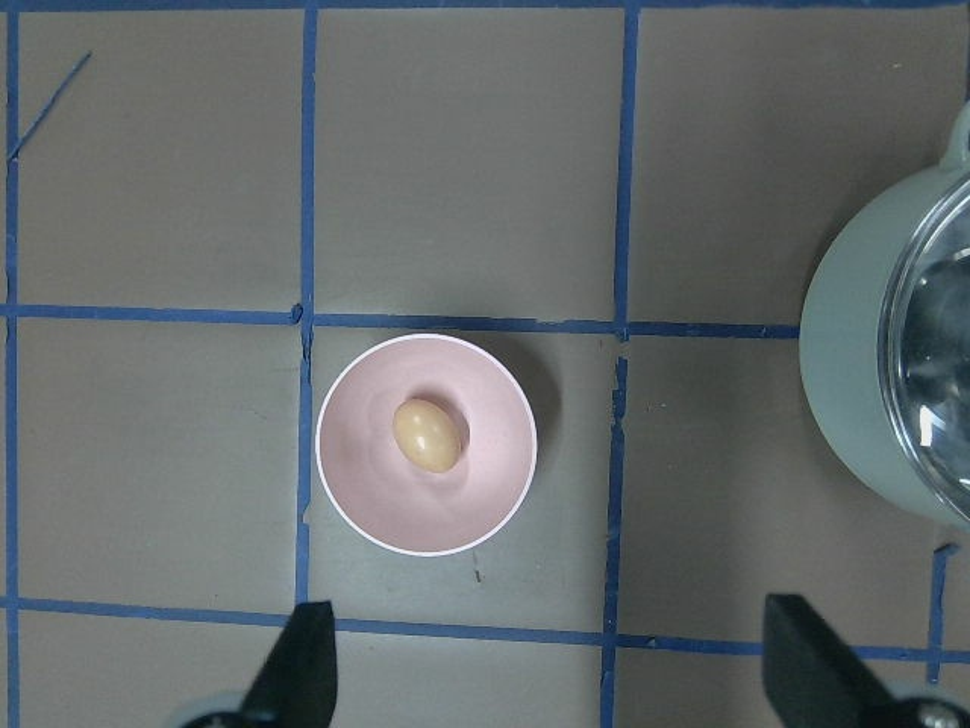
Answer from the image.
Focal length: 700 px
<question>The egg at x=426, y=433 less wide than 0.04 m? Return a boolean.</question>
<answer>False</answer>
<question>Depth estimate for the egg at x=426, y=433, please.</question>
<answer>0.500 m.</answer>
